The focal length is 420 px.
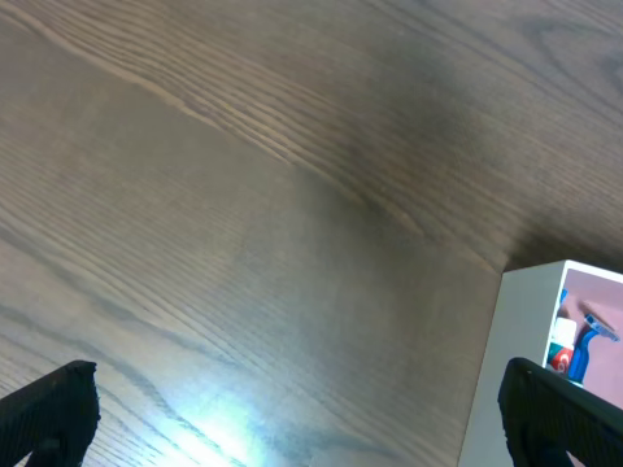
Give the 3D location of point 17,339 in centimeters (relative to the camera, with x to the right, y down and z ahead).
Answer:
(-26.2, 9.4, 36.0)

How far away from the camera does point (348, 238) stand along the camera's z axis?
391 millimetres

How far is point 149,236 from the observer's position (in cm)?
38.3

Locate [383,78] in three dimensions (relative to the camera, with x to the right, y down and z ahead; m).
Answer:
(0.071, -0.155, 0.423)

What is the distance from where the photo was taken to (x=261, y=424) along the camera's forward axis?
1.172 ft

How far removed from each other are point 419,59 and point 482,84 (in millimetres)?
67

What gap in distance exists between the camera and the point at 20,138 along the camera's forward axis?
1.294 feet

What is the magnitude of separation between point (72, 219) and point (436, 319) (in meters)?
0.347

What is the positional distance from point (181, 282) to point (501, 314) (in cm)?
28.4

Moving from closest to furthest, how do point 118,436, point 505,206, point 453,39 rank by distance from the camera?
point 118,436 < point 505,206 < point 453,39

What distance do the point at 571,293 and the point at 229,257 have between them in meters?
0.305

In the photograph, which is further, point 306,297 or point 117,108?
point 117,108

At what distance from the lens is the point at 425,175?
1.332 ft

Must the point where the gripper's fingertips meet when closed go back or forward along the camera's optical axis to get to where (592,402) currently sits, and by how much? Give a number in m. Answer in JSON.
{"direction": "back", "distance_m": 0.022}

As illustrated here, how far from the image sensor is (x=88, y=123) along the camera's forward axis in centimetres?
40.0

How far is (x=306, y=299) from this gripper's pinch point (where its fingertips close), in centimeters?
28.5

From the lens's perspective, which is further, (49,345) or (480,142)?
(480,142)

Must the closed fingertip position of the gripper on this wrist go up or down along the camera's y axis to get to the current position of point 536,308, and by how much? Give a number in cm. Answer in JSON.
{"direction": "down", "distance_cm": 2.2}

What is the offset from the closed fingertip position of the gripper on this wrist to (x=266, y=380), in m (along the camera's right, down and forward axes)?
(-0.034, 0.094, 0.269)

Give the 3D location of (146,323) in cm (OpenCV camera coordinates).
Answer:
(-14.8, 8.0, 36.8)

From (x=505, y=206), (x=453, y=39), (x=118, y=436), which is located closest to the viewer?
(x=118, y=436)

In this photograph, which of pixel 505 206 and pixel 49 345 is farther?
pixel 505 206

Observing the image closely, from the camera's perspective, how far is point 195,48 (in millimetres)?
421

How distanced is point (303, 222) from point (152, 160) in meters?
0.156

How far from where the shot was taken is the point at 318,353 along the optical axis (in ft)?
1.215

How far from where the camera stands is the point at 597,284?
325mm

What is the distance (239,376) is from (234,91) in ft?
0.888
